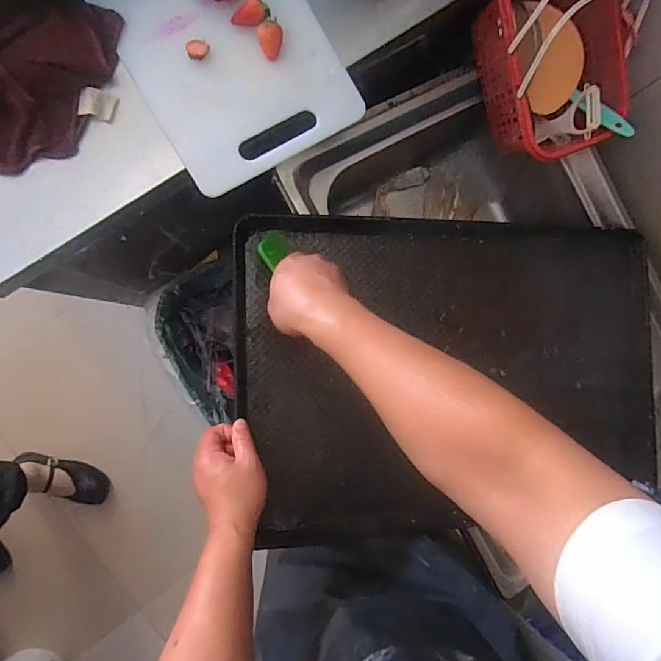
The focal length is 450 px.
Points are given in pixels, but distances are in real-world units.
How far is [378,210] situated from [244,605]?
62.2cm

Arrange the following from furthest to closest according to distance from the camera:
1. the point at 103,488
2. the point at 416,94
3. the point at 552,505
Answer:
the point at 103,488 > the point at 416,94 > the point at 552,505

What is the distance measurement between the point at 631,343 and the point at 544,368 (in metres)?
0.135

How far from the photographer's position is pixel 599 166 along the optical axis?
26.31 inches

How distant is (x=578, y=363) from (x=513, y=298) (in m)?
0.140

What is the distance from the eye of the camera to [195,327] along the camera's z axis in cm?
87.3

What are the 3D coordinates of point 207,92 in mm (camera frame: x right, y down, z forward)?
(-132, -255, 482)

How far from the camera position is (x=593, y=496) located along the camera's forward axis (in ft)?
0.919

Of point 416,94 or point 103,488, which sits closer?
point 416,94

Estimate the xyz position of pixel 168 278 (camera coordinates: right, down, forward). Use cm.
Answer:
(-30.8, -9.8, 85.9)

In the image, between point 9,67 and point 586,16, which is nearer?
point 9,67

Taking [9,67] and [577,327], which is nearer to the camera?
[9,67]

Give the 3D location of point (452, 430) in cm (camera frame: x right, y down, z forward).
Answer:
(9.1, 7.5, 33.7)

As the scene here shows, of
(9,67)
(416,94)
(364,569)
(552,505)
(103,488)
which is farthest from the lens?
(103,488)

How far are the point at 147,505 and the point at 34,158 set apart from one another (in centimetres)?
107.2

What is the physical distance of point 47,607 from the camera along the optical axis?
120.6cm

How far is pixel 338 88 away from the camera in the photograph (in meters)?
0.505

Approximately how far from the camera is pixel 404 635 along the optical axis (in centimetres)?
41.3

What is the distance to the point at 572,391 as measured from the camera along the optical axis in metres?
0.655

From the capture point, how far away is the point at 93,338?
1337mm

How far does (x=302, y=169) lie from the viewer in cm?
59.5

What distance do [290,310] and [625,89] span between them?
1.733 ft

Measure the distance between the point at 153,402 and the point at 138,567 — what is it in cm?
45.1
